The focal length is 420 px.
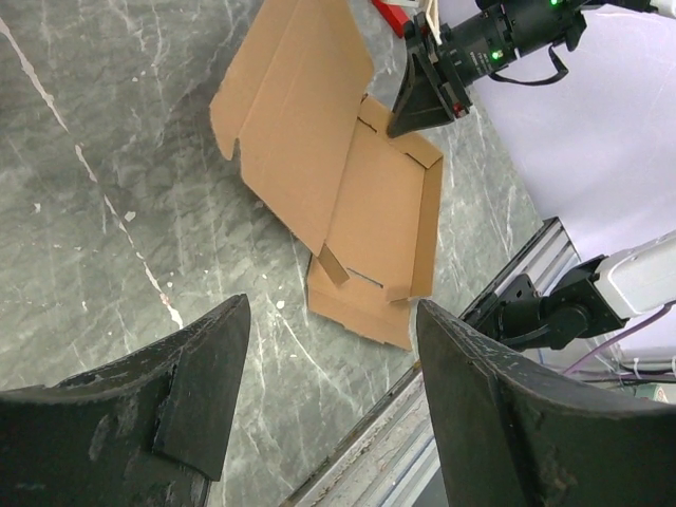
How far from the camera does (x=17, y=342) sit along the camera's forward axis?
256 millimetres

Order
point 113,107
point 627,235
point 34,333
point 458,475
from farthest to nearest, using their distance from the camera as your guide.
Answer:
point 627,235 > point 113,107 > point 34,333 > point 458,475

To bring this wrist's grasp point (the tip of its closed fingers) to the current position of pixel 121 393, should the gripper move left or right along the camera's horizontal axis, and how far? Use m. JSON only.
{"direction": "left", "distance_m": 0.036}

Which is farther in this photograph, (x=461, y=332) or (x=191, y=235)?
(x=191, y=235)

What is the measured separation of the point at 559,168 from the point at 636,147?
109 millimetres

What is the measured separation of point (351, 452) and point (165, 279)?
22.3 centimetres

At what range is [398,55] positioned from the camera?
1.890ft

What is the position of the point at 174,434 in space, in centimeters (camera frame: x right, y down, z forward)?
(-3.3, 3.6, 8.3)

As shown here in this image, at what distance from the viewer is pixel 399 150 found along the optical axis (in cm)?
51.8

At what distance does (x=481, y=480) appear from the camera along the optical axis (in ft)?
0.27

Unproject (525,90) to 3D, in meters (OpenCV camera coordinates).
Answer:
(0.305, -0.268, 0.664)

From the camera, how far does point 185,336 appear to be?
0.10 meters

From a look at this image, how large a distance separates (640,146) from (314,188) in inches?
21.08

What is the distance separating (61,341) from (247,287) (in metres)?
0.14

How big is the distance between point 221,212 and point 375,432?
0.820 feet

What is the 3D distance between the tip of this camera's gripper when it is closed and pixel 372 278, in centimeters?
29.1

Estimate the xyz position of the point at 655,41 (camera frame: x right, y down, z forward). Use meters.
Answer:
(0.427, -0.288, 0.549)

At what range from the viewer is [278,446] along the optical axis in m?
0.34

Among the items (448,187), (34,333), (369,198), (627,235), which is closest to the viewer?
(34,333)

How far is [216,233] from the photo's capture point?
1.154 feet

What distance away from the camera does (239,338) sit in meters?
0.14

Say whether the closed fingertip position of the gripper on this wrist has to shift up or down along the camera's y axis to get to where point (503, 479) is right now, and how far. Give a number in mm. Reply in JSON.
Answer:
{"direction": "down", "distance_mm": 20}

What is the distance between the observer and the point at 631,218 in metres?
0.66

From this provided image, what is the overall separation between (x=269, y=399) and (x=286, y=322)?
2.62 inches

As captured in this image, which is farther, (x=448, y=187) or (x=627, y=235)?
(x=627, y=235)

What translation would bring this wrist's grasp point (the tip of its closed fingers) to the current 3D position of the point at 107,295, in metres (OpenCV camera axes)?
(-0.164, 0.009, 0.143)

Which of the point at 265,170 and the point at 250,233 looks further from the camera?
the point at 250,233
